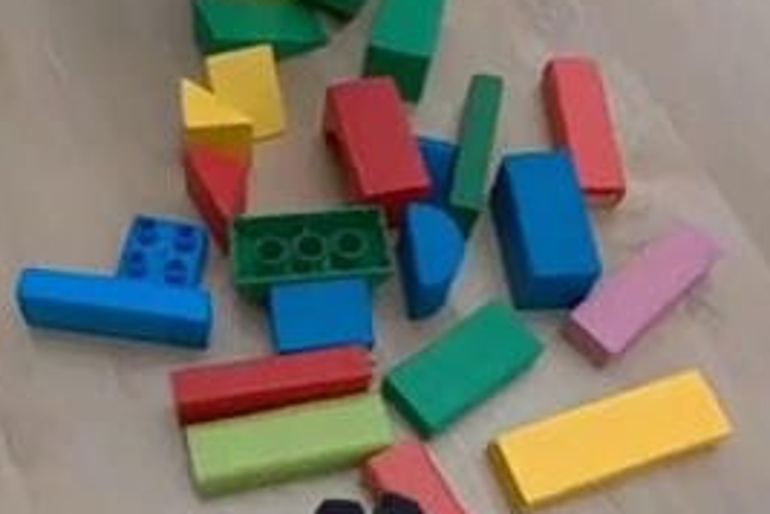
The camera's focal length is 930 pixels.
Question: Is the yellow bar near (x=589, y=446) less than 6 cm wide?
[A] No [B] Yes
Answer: [B] Yes

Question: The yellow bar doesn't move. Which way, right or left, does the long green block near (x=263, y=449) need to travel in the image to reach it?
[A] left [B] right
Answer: [B] right

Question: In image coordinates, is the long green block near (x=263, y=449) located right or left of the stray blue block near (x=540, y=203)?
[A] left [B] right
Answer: [A] left

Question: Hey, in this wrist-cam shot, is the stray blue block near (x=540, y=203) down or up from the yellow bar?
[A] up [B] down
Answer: [A] up

